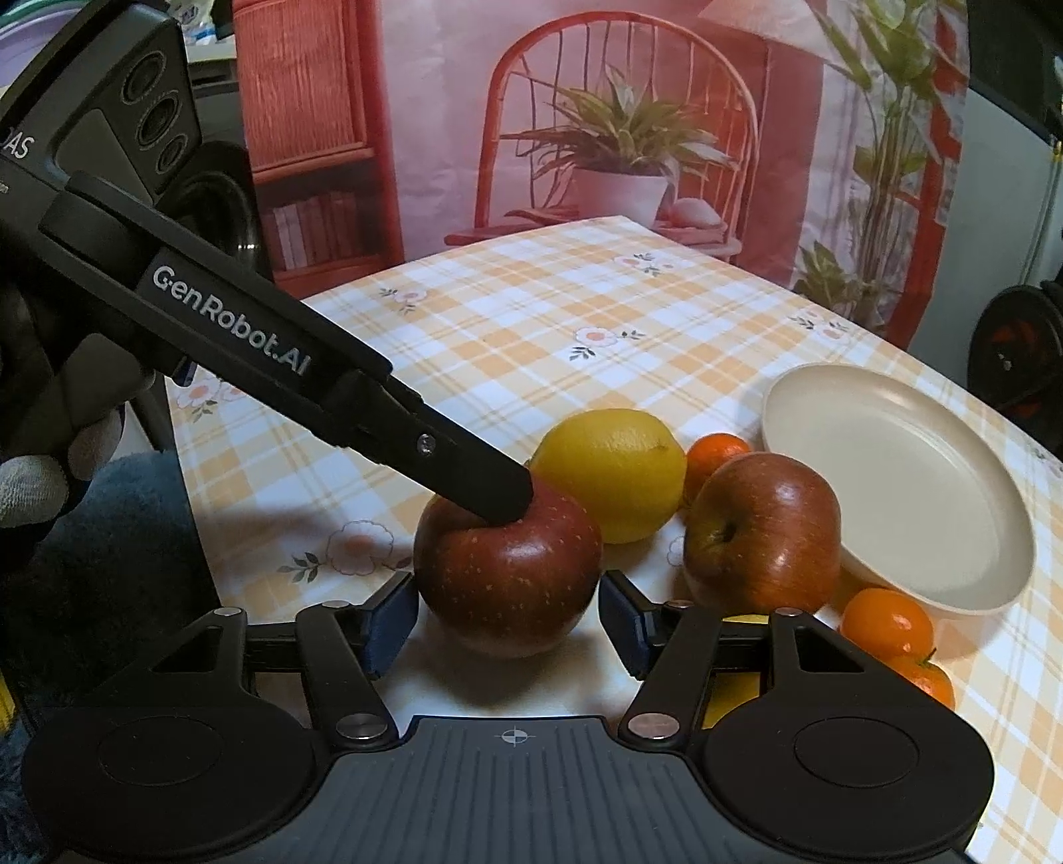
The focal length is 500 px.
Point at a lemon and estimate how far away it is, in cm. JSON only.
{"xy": [618, 460], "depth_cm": 18.0}
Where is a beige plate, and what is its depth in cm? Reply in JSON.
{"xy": [836, 421], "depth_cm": 26.5}
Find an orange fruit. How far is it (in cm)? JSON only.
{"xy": [710, 451], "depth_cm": 20.2}
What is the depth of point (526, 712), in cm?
15.8
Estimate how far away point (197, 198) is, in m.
0.78
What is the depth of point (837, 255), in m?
0.68
